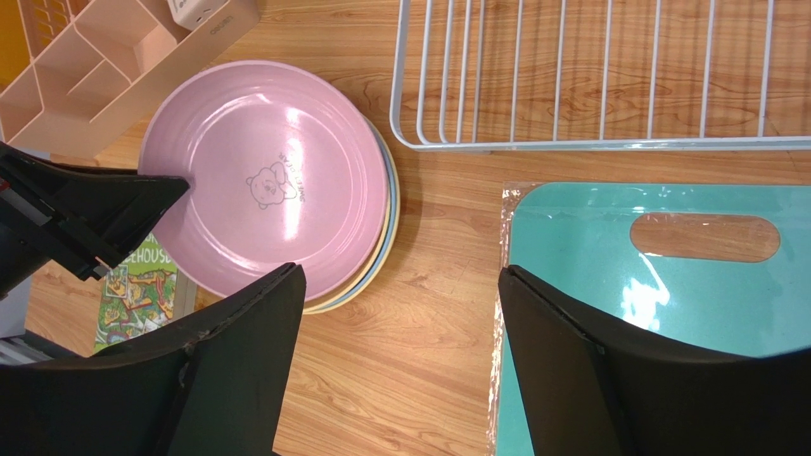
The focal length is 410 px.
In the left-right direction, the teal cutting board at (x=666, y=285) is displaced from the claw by 186 mm to the right.
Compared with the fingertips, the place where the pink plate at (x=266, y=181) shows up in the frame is higher.
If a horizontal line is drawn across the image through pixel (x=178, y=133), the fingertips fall below it.
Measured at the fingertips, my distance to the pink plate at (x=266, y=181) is 243 mm.
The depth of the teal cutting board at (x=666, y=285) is 282 mm.
